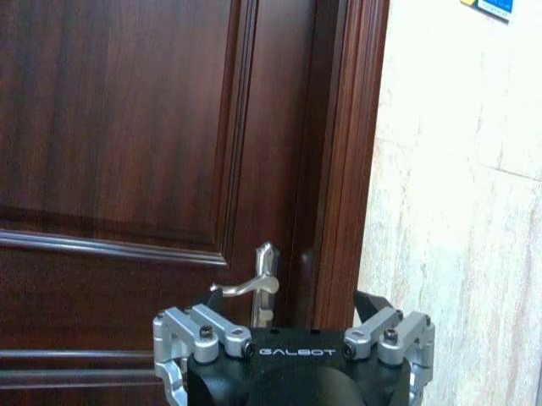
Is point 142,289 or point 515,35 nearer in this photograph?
point 142,289

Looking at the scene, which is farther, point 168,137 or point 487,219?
point 487,219

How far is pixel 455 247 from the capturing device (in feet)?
1.670

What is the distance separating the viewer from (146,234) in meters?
0.457

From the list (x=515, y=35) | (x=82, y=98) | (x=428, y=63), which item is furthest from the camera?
(x=515, y=35)

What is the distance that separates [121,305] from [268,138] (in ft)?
1.074

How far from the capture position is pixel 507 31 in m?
0.521

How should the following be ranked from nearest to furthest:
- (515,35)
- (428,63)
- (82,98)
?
(82,98), (428,63), (515,35)

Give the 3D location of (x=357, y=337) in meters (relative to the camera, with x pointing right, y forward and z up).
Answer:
(0.038, 0.127, -0.047)

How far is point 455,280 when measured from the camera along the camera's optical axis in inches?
20.19

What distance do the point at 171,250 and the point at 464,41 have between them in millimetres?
588

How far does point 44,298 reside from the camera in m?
0.419

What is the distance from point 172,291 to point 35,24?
1.184 feet

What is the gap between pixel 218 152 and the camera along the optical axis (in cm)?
48.4

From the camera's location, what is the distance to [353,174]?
429mm

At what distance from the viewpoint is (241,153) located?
492 millimetres

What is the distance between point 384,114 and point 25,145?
1.823 ft

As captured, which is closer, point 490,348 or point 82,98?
point 82,98

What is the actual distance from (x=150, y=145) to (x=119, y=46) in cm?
12.3

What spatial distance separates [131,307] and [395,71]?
52.8cm

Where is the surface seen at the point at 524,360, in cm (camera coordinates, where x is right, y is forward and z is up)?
(51.3, 56.7, -24.7)

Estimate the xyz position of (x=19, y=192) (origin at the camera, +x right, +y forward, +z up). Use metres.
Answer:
(-0.381, 0.407, 0.010)

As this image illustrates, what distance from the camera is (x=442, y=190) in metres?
0.497
